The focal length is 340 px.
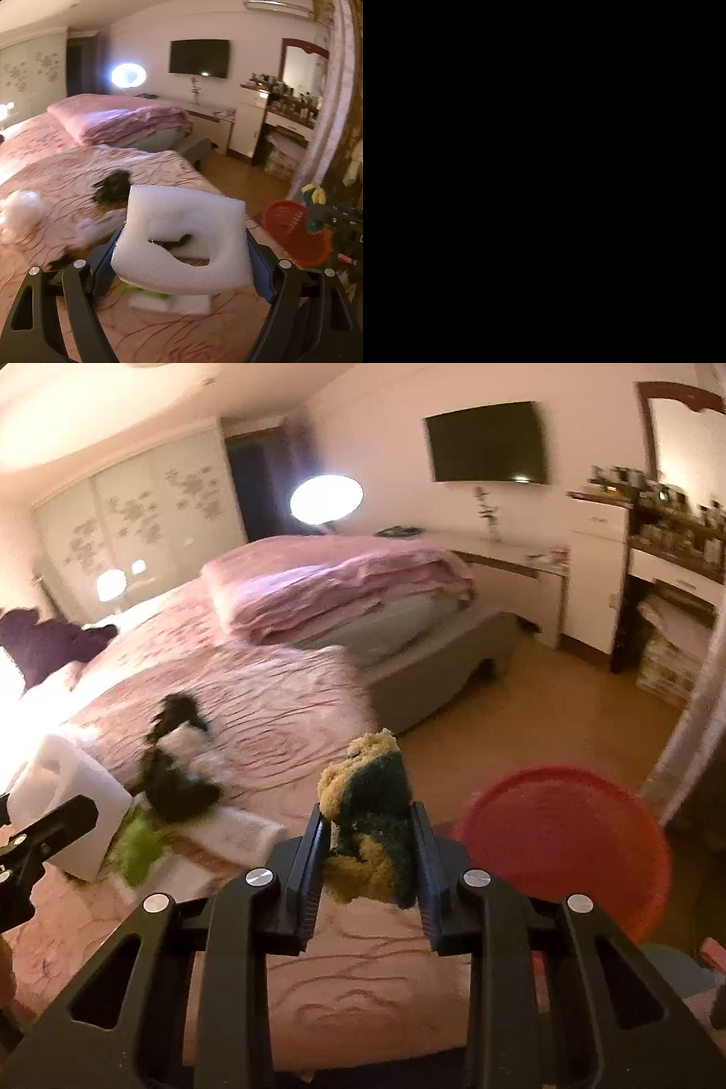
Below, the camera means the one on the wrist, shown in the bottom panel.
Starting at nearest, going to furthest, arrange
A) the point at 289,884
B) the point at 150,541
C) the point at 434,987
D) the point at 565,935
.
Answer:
the point at 565,935 < the point at 289,884 < the point at 434,987 < the point at 150,541

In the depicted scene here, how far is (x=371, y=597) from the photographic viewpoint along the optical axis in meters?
1.030

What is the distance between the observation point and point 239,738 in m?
0.343

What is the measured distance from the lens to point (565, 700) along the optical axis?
47.43 inches

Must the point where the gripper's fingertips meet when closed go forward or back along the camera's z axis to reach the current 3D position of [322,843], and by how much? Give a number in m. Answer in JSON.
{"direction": "back", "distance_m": 0.031}

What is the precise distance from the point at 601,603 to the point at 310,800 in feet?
4.990

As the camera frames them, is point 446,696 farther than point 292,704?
Yes

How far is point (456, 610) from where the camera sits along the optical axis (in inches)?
48.52

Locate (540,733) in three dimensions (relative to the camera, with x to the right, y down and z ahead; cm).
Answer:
(62.8, 2.5, 110.2)

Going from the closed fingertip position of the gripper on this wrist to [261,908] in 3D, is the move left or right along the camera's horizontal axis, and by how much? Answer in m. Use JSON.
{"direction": "left", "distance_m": 0.027}

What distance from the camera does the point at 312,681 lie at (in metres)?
0.408

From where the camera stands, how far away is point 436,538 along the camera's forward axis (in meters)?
2.123

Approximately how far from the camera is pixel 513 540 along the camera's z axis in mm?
1796

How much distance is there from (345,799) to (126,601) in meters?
4.118

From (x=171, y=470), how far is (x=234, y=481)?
759 mm

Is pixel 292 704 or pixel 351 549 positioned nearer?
pixel 292 704

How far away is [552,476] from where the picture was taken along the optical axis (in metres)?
1.312

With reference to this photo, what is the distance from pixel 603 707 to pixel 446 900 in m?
1.427

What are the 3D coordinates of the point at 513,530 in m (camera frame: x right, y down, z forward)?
(0.936, -1.233, 1.756)

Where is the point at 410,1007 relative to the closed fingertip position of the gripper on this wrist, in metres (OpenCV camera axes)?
(0.022, 0.114, 0.010)

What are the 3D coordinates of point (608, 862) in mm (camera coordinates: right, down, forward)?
(255, 142, 270)

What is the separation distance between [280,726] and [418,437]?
2709 millimetres

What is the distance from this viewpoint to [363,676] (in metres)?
1.054

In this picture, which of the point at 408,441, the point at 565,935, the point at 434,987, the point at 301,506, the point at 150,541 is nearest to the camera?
the point at 565,935

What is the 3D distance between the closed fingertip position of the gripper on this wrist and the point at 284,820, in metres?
0.145

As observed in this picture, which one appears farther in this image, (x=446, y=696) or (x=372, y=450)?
(x=372, y=450)

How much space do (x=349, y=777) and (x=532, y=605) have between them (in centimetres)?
174.3
